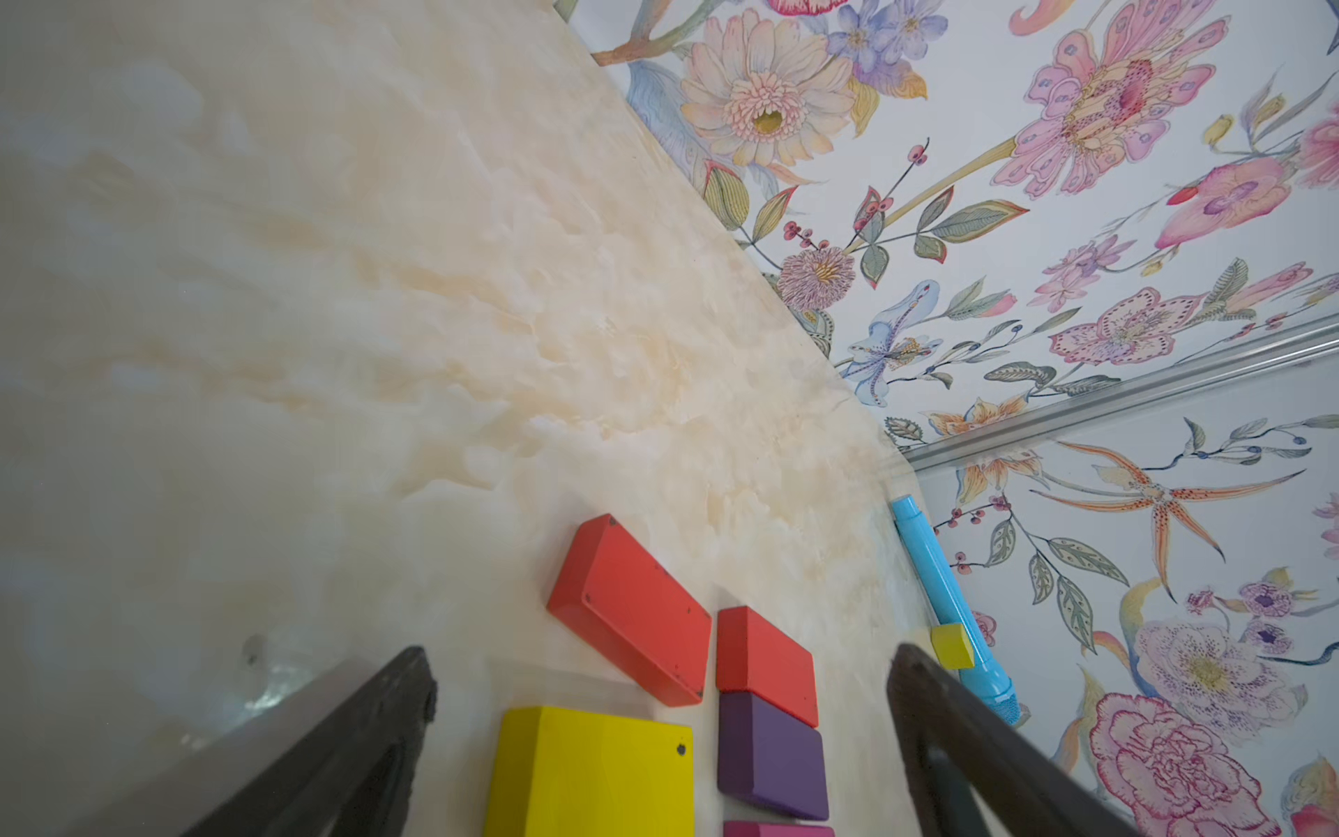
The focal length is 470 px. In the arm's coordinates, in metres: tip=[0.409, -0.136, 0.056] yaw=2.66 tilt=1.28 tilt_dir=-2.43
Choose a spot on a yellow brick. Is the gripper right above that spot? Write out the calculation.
Yellow brick: pixel (590, 771)
Going straight down, the gripper lands at: (514, 693)
Error right in the picture ≈ 0.015 m
Error up in the picture ≈ -0.015 m
Picture right, in the arm's axes = (cos(yaw), sin(yaw)) = (cos(2.66), sin(2.66)) = (-0.886, 0.463)
Picture up, in the arm's axes = (-sin(yaw), cos(yaw)) = (-0.463, -0.886)
Move = error right * picture right + error up * picture up = 0.015 * (-0.886, 0.463) + (-0.015) * (-0.463, -0.886) = (-0.006, 0.020) m
Target = tip + move = (0.409, -0.136) + (-0.006, 0.020) = (0.403, -0.116) m
Length of the move = sqrt((-0.006)^2 + 0.020^2) = 0.021 m
Lined up (within 0.02 m)? 0.021 >= 0.02, so no
